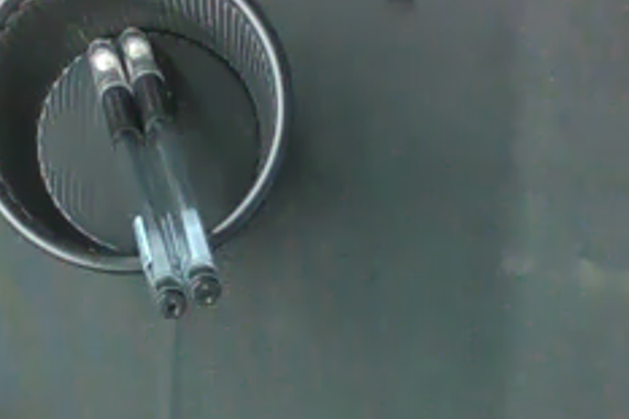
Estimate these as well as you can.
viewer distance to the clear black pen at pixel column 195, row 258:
0.307 m.
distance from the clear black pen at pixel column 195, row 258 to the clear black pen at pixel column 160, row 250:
0.012 m.
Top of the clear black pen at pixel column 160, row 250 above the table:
0.117 m.
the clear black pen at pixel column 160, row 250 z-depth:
0.314 m.
